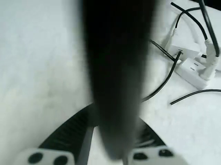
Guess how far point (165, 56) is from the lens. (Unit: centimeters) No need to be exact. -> Roughly 27 centimeters
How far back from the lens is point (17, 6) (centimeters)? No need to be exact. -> Roughly 33 centimeters
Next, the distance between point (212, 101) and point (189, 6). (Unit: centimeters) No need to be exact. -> Roughly 22 centimeters
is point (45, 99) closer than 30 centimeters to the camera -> Yes
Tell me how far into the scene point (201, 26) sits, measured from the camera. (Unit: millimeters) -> Roughly 295 millimeters
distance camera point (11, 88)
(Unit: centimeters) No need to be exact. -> Roughly 23 centimeters
